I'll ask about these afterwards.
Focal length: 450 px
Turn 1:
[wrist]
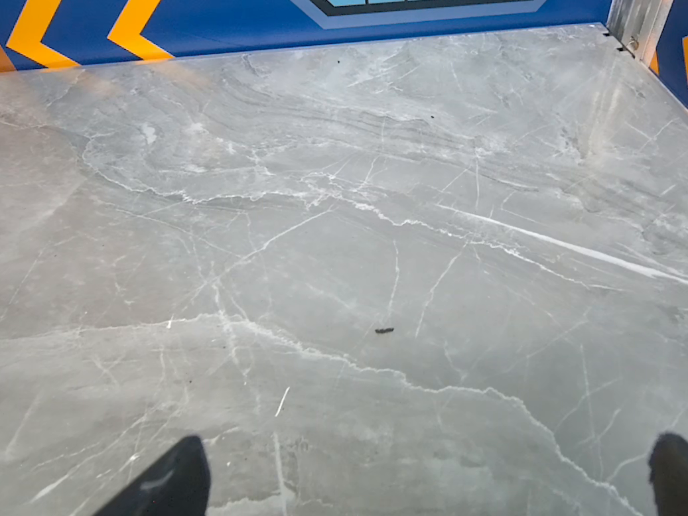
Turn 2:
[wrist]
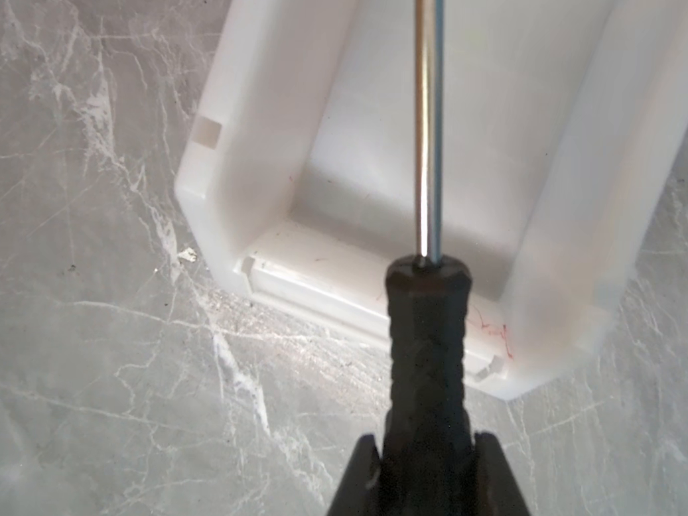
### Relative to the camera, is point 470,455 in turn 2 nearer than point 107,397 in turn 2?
yep

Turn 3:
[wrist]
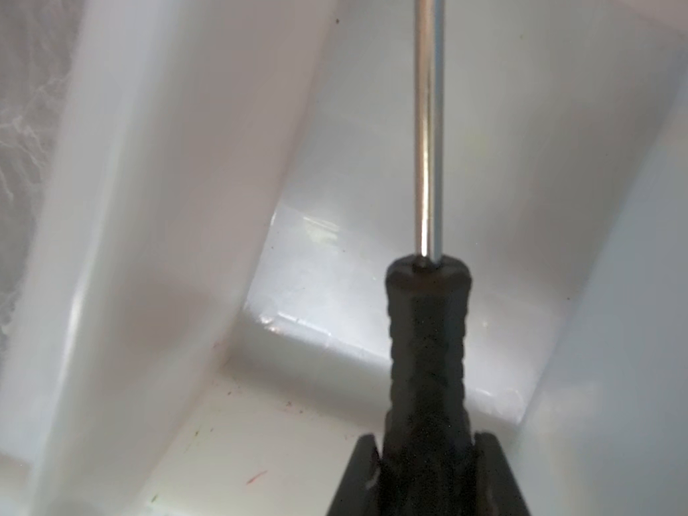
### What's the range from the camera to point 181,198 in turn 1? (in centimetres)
30

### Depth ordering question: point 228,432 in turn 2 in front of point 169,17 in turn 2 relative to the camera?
nope

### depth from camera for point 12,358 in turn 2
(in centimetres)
25

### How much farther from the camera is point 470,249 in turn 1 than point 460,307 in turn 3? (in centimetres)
16

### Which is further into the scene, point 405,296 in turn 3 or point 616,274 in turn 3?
point 616,274 in turn 3

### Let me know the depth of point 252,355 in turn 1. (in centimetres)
22

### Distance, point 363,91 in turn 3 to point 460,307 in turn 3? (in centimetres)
7

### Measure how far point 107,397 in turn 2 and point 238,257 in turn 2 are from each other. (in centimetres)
12

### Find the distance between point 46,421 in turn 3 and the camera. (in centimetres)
9

